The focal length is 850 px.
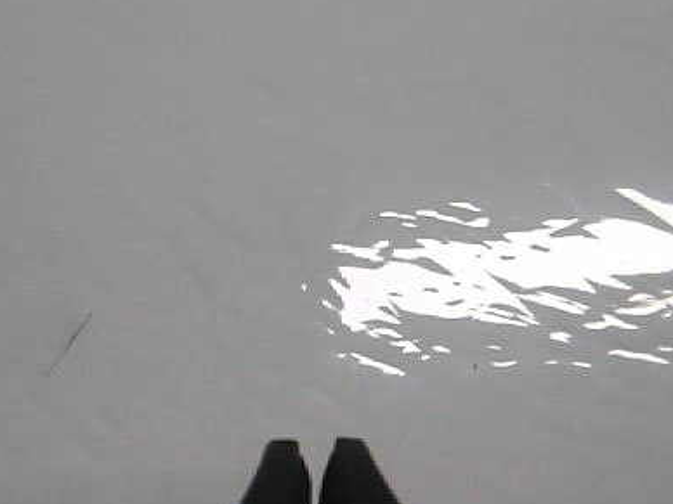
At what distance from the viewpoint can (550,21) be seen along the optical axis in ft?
0.787

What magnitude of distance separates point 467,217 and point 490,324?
0.029 m

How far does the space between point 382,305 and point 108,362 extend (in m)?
0.064

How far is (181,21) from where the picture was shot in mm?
239

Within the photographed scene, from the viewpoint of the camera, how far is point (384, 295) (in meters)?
0.201

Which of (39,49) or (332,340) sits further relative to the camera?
(39,49)

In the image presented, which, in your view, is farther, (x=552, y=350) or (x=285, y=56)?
(x=285, y=56)

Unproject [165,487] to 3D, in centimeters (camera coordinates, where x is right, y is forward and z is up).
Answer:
(-3.6, 18.1, -5.0)

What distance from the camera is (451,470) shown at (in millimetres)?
181

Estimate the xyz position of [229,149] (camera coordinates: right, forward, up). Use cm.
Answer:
(-2.7, 21.9, 2.6)

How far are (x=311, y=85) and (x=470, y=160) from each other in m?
0.047

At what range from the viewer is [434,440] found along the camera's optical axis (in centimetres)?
18.4

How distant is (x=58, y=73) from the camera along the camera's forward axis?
0.230m

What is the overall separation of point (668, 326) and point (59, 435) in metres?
0.138

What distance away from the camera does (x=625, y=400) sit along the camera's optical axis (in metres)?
0.188

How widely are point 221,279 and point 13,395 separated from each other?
5.3 cm

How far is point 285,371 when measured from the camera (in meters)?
0.192

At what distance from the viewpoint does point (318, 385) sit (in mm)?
190

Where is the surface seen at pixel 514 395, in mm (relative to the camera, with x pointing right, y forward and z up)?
(39, 189, -32)

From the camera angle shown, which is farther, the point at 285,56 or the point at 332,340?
the point at 285,56

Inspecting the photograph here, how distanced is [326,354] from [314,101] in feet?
0.234
